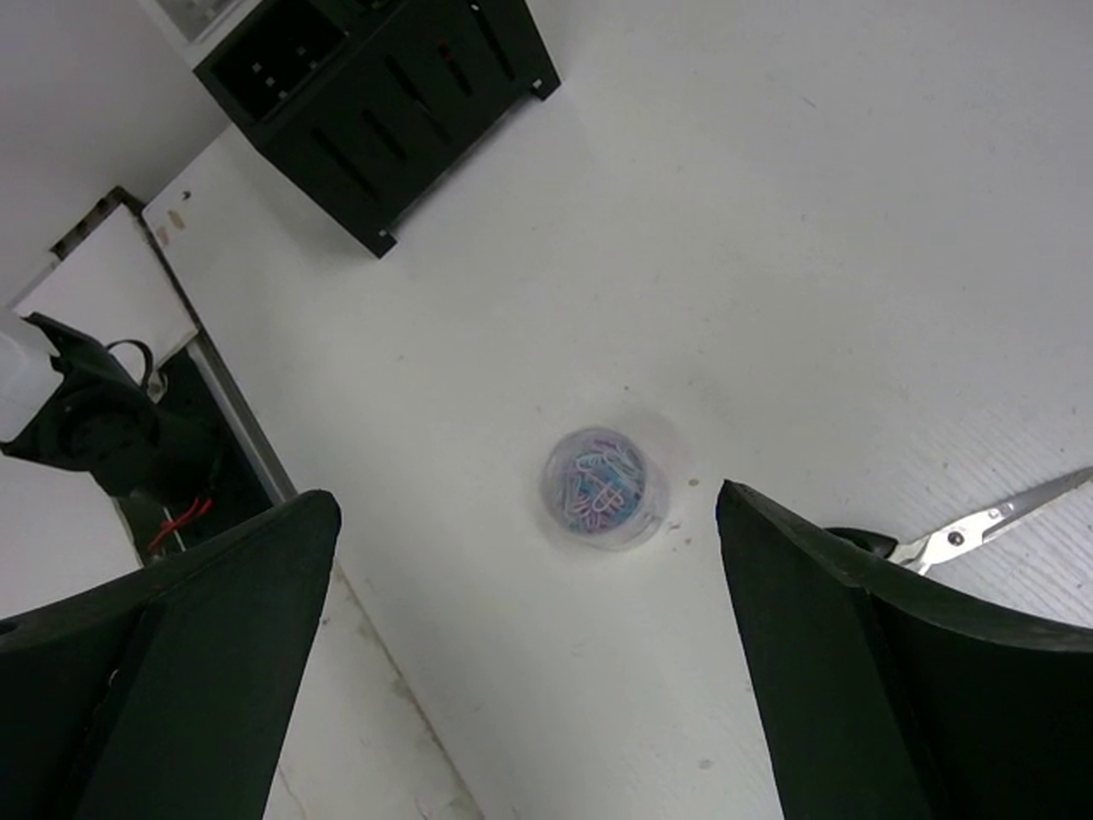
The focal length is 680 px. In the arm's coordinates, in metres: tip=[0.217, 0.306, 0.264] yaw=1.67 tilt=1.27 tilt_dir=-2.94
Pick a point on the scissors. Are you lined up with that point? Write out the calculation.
Scissors: at (962, 537)
Spot straight below the gripper: (688, 606)
Gap right in the picture ≈ 0.135 m
Gap up in the picture ≈ 0.025 m
Picture right, in the arm's axes = (cos(yaw), sin(yaw)) = (cos(1.67), sin(1.67)) = (-0.099, 0.995)
Picture up, in the arm's axes = (-sin(yaw), cos(yaw)) = (-0.995, -0.099)
Move = gap right × picture right + gap up × picture up = 0.135 × (-0.099, 0.995) + 0.025 × (-0.995, -0.099) = (-0.038, 0.132) m
Target = tip + move = (0.217, 0.306) + (-0.038, 0.132) = (0.179, 0.438) m
Length of the move = √((-0.038)² + 0.132²) = 0.137 m
Lined up (within 0.02 m)? 0.137 ≥ 0.02, so no
